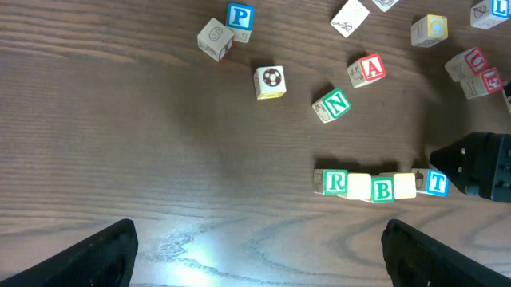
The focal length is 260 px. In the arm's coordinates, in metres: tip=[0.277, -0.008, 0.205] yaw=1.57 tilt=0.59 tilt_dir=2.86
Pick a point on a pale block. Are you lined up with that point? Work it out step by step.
Pale block: pixel (268, 76)
Going straight down, the gripper lands at: (222, 191)
Error right in the picture ≈ 0.047 m
Error up in the picture ≈ 0.131 m
Picture right, in the arm's axes = (cos(yaw), sin(yaw)) = (cos(1.57), sin(1.57)) = (0.001, 1.000)
Picture up, in the arm's axes = (-sin(yaw), cos(yaw)) = (-1.000, 0.001)
Move = error right * picture right + error up * picture up = 0.047 * (0.001, 1.000) + 0.131 * (-1.000, 0.001) = (-0.131, 0.047) m
New position = tip + move = (0.277, -0.008) + (-0.131, 0.047) = (0.146, 0.039) m
Distance to move = sqrt((-0.131)^2 + 0.047^2) = 0.139 m
Lined up (within 0.02 m)? 0.139 >= 0.02, so no
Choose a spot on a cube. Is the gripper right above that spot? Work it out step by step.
Cube: pixel (429, 31)
Going straight down, the gripper lands at: (222, 191)
Error right in the picture ≈ 0.261 m
Error up in the picture ≈ 0.208 m
Picture right, in the arm's axes = (cos(yaw), sin(yaw)) = (cos(1.57), sin(1.57)) = (0.001, 1.000)
Picture up, in the arm's axes = (-sin(yaw), cos(yaw)) = (-1.000, 0.001)
Move = error right * picture right + error up * picture up = 0.261 * (0.001, 1.000) + 0.208 * (-1.000, 0.001) = (-0.208, 0.261) m
New position = tip + move = (0.277, -0.008) + (-0.208, 0.261) = (0.069, 0.253) m
Distance to move = sqrt((-0.208)^2 + 0.261^2) = 0.334 m
Lined up (within 0.02 m)? 0.334 >= 0.02, so no
